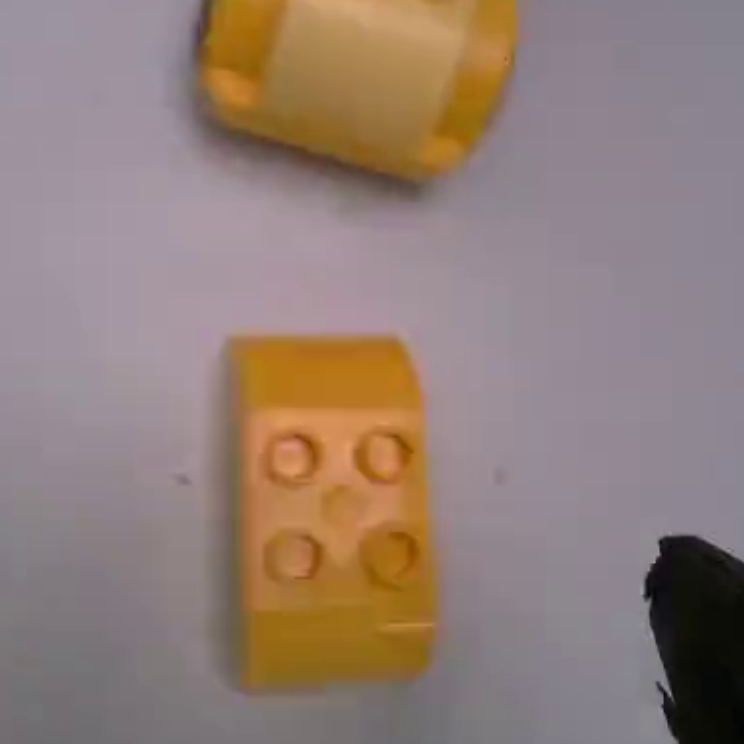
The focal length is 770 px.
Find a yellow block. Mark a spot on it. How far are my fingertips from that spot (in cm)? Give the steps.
Where the fingertips would meet: pixel (283, 582), depth ≈ 9.5 cm
Yellow block: pixel (340, 513), depth ≈ 12.8 cm
Forward = object depth − fingertip depth = 12.8 − 9.5 = 3.3 cm
Right of the fingertips ≈ 1.0 cm
Down from the fingertips ≈ 0.0 cm
Straight-line distance = √(forward² + right² + down²) = √(3.3² + 1.0² + 0.0²) = 3.4 cm
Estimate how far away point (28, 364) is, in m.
0.144
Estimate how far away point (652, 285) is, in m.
0.172
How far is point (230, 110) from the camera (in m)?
0.145
